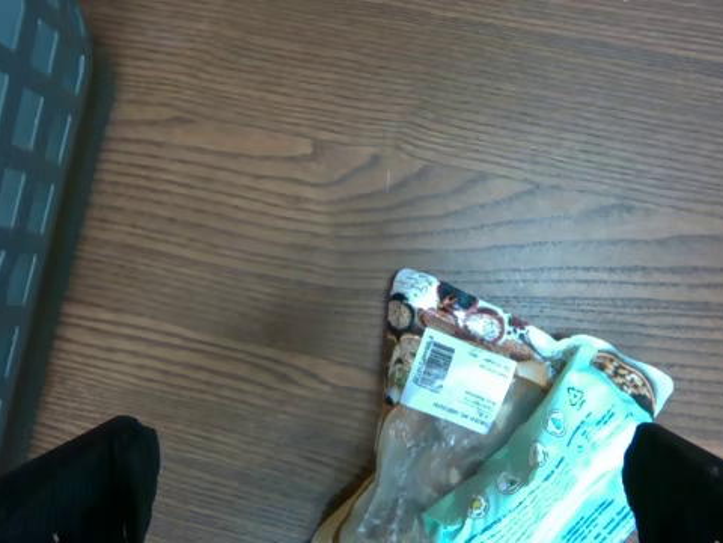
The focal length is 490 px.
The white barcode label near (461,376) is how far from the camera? I'd estimate 24.0 cm.
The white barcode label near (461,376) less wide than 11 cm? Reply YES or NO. YES
